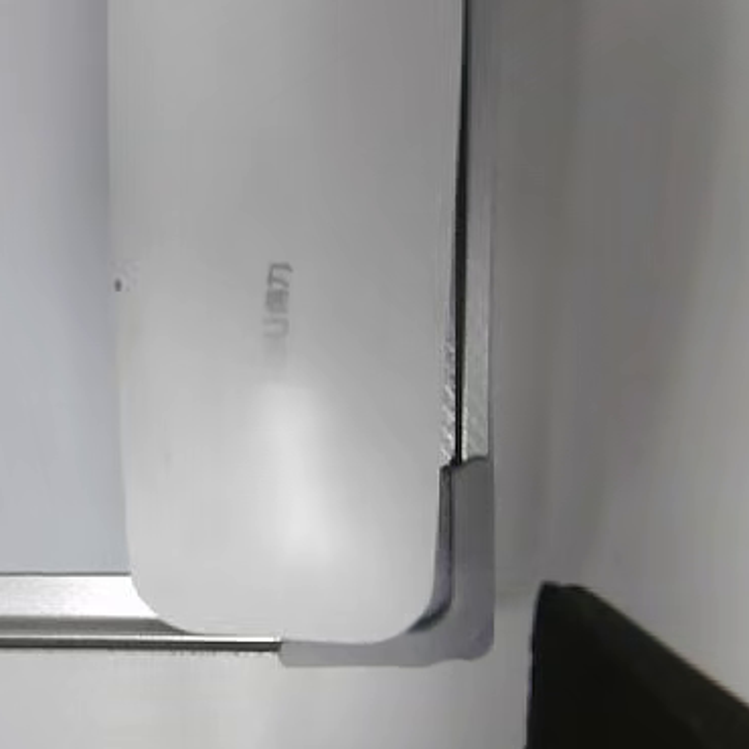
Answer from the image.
Prompt: my fingertips and the grey corner cap at (450, 588), less than 14 cm apart? Write 1 for yes and 0 for no.
Response: 1

